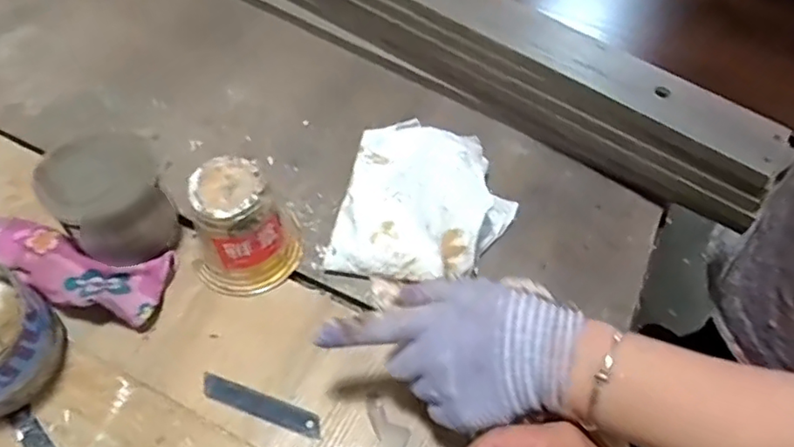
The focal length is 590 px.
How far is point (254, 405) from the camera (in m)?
0.445
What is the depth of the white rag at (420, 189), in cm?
52.9
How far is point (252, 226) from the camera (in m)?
0.443
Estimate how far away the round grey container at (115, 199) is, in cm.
47.8
